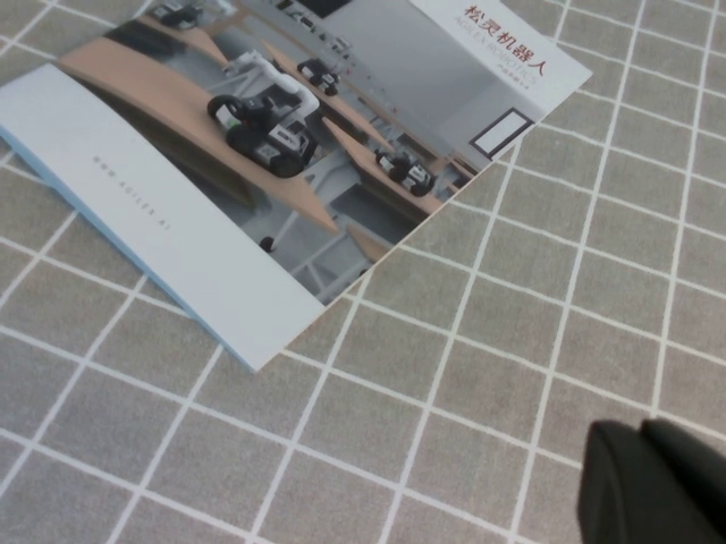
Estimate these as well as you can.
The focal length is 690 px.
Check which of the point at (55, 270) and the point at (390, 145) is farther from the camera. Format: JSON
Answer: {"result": "point at (390, 145)"}
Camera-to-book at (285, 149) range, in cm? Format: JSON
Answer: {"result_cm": 38}
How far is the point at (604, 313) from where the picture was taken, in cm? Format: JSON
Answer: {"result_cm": 35}
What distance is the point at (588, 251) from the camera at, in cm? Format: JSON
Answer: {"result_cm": 37}
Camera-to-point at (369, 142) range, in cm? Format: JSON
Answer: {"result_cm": 39}
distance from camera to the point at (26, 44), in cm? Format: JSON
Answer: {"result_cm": 39}
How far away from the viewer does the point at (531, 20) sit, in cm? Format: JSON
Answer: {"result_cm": 46}
